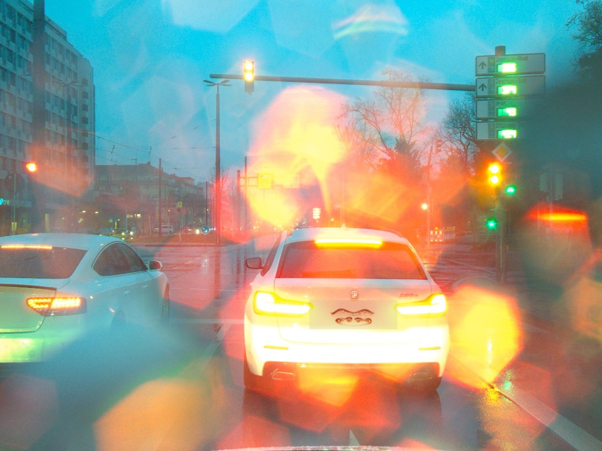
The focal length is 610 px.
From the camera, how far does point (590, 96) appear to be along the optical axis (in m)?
15.5

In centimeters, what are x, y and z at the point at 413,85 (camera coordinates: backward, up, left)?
(-1671, 369, -310)

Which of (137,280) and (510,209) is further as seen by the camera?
(510,209)

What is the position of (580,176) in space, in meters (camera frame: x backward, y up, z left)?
(-15.82, 1.22, -7.32)

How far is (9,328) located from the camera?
197 inches

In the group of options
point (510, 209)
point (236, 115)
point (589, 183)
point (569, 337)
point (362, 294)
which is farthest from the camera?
point (510, 209)

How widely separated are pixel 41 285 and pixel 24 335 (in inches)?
16.1

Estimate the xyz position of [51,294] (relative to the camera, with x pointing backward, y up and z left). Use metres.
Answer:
(-5.09, -0.55, 2.08)

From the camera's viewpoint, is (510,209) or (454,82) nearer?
(454,82)

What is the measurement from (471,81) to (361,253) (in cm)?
1272

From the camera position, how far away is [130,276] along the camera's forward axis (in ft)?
22.2

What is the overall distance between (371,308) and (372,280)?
0.71 ft

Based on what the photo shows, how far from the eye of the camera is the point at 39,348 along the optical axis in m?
4.99

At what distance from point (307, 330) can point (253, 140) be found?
213ft

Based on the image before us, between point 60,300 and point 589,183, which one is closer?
point 60,300

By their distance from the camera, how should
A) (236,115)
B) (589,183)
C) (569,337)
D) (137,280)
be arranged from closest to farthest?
(137,280) → (569,337) → (589,183) → (236,115)

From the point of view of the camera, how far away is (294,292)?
15.9ft

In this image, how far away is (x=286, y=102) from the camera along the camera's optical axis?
2686 inches

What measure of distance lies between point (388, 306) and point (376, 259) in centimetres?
38

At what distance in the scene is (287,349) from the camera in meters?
4.52

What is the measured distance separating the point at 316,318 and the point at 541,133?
1318cm

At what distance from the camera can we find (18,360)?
4930mm

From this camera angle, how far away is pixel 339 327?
4.82m
